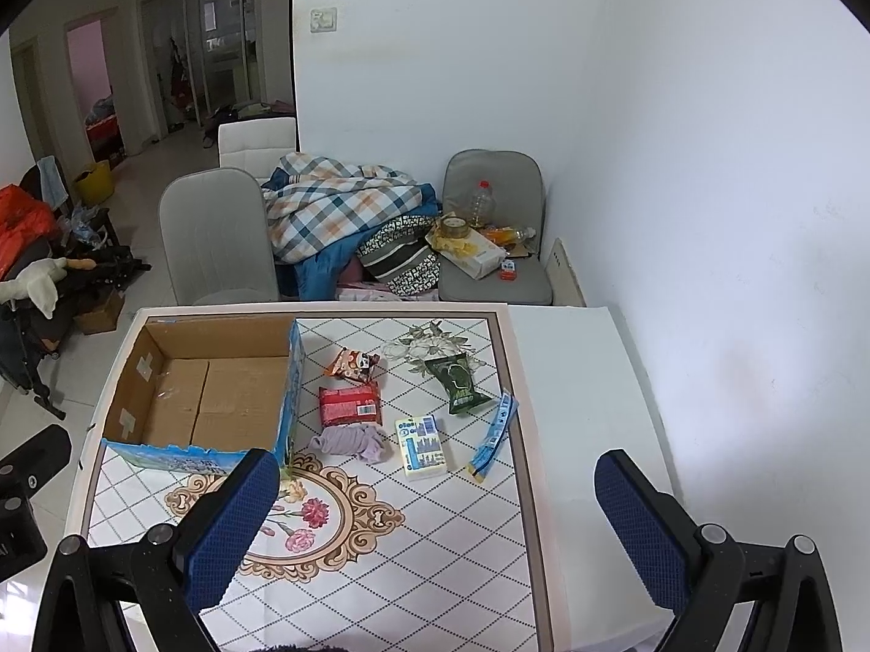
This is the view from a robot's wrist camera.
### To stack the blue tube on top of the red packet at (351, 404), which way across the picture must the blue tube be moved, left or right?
left

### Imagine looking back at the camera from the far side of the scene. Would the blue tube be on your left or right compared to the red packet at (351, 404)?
left

